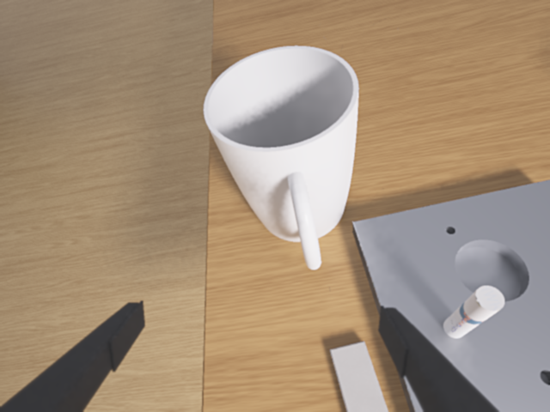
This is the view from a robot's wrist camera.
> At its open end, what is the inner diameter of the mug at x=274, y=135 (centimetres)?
8.9
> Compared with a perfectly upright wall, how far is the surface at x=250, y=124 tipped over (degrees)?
2
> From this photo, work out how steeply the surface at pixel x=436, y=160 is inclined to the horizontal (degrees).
0
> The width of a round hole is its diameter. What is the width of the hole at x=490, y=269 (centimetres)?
4.5
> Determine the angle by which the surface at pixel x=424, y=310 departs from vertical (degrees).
90
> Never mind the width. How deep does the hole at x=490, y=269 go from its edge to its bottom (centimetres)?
1.2
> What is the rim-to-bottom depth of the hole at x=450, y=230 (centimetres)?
0.9
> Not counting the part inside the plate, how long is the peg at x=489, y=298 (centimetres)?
6.3
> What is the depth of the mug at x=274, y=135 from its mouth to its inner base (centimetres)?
12.3
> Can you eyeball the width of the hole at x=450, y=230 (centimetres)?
0.7
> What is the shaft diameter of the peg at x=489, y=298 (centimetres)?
1.2
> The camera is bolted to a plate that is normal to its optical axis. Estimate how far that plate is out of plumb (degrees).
56
